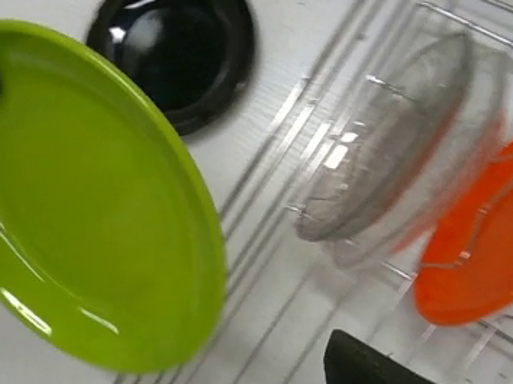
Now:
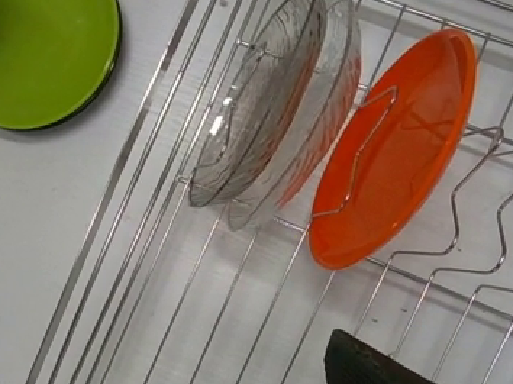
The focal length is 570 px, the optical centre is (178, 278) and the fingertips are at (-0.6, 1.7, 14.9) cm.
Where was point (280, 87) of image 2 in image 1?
[413, 132]
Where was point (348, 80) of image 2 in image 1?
[489, 137]
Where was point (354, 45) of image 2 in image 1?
[501, 103]
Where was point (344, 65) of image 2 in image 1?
[487, 122]
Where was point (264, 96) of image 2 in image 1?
[392, 138]
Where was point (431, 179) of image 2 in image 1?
out of view
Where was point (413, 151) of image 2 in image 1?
out of view
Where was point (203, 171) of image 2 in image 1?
[317, 204]
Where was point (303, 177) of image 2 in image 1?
[422, 227]
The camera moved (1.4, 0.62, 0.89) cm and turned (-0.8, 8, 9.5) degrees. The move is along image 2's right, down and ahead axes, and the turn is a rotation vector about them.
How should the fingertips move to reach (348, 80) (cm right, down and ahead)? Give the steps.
In image 1: (489, 137)
Lens distortion: small, but the shift is too small to rely on once the turn is undone
Estimated depth ~ 30.1 cm
Right of the camera = (x - centre x) * depth / focal length = (348 - 178) * 30.1 / 570 = 9.0 cm
Down from the camera = (y - centre y) * depth / focal length = (80 - 278) * 30.1 / 570 = -10.5 cm
From the fingertips = (right, down, depth) - fingertips = (9.0, -10.5, 30.1) - (-0.6, 1.7, 14.9) = (9.6, -12.2, 15.2) cm
Between the fingers? no
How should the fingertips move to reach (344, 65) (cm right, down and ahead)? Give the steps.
In image 1: (487, 122)
Lens distortion: small, but the shift is too small to rely on once the turn is undone
Estimated depth ~ 29.7 cm
Right of the camera = (x - centre x) * depth / focal length = (344 - 178) * 29.7 / 570 = 8.6 cm
Down from the camera = (y - centre y) * depth / focal length = (65 - 278) * 29.7 / 570 = -11.1 cm
From the fingertips = (right, down, depth) - fingertips = (8.6, -11.1, 29.7) - (-0.6, 1.7, 14.9) = (9.2, -12.8, 14.8) cm
Between the fingers? no
